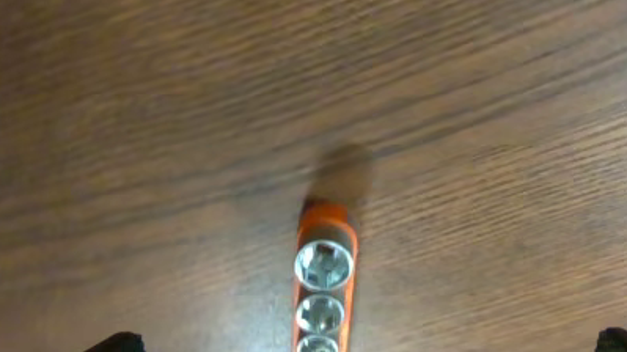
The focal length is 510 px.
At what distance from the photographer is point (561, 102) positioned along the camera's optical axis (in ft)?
0.44

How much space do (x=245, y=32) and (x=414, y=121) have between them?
51 mm

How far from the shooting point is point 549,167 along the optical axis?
14.2 cm

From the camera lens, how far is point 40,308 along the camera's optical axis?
0.604 ft

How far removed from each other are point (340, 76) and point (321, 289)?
60mm

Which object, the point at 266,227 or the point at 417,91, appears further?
the point at 266,227

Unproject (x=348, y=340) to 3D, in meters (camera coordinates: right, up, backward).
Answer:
(0.012, -0.056, -0.173)

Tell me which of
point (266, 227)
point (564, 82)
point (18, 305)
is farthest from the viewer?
point (18, 305)

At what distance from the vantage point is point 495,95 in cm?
13.6

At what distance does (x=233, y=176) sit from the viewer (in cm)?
15.6

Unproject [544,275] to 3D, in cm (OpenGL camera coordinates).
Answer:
(7.4, -3.2, -15.6)

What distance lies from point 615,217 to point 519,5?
7.1 cm

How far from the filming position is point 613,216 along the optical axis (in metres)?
0.14

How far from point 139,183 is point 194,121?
0.03 m

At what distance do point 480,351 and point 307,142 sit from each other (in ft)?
0.31

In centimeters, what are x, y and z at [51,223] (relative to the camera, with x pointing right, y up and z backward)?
(-8.1, -1.5, -17.0)

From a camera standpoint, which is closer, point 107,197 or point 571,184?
point 571,184

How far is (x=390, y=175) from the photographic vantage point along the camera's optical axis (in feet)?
0.49

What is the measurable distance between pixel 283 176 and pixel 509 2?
0.259 ft

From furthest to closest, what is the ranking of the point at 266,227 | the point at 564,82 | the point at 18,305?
1. the point at 18,305
2. the point at 266,227
3. the point at 564,82

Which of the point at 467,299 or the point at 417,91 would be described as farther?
the point at 467,299

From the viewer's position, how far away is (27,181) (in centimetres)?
16.5

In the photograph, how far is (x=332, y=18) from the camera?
0.13 metres
